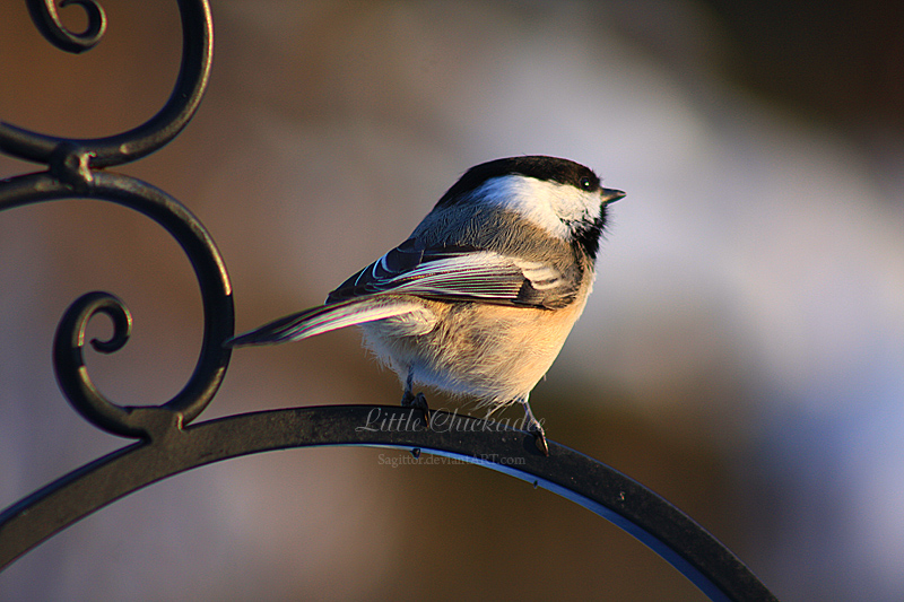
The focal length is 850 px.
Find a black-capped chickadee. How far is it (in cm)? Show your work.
Pixel: (477, 285)
Endpoints: (233, 346), (623, 193)
Apparent size = sqrt((623 - 233)^2 + (346 - 193)^2) = 419 px
Real size: about 11.8 cm
Depth = focal length * real size / apparent size = 850 * 11.8 / 419 = 23.9 cm
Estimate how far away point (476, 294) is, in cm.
22.2
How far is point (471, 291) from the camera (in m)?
0.221
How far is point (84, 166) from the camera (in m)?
0.161
